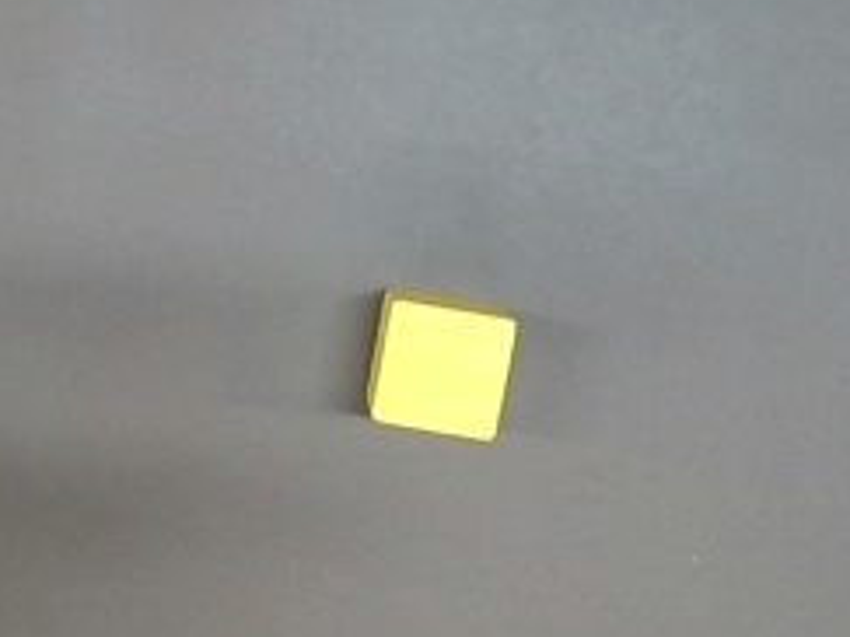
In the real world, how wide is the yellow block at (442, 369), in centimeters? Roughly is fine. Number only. 5
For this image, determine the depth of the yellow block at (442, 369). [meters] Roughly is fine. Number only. 0.52
